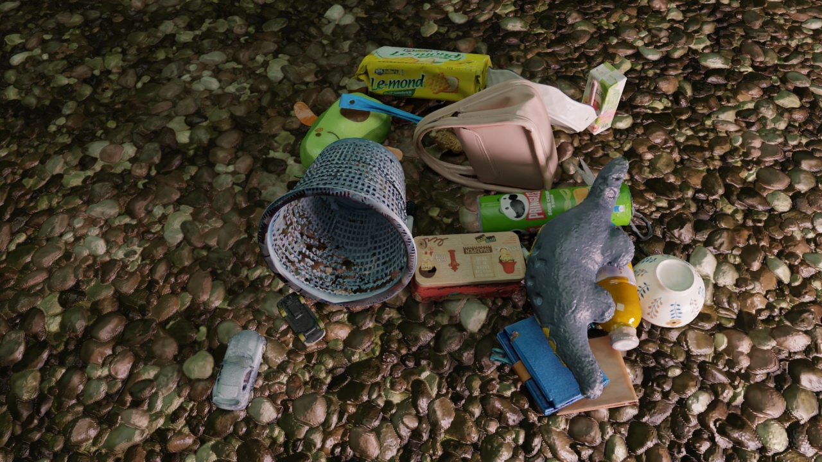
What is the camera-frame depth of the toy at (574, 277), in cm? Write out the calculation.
Edge pixels: (627, 161), (577, 383)
True size parallel to the image plane: about 32.2 cm
Size in pixels = sqrt((627 - 577)^2 + (383 - 161)^2) = 228 px
Focal length: about 590 px
Distance = focal length * true size / size in pixels = 590 * 32.2 / 228 = 83.3 cm
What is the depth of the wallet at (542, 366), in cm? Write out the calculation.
Edge pixels: (505, 326), (560, 408)
True size parallel to the image plane: about 13.8 cm
Size in pixels = sqrt((560 - 505)^2 + (408 - 326)^2) = 99 px
Distance = focal length * true size / size in pixels = 590 * 13.8 / 99 = 82.2 cm
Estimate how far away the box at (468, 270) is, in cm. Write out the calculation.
Edge pixels: (415, 270), (525, 264)
True size parallel to the image plane: about 17.0 cm
Size in pixels = sqrt((525 - 415)^2 + (270 - 264)^2) = 110 px
Distance = focal length * true size / size in pixels = 590 * 17.0 / 110 = 91.2 cm
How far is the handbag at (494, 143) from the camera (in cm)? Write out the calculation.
Edge pixels: (412, 137), (554, 137)
True size parallel to the image plane: about 23.0 cm
Size in pixels = 554 - 412 = 142 px
Distance = focal length * true size / size in pixels = 590 * 23.0 / 142 = 95.6 cm
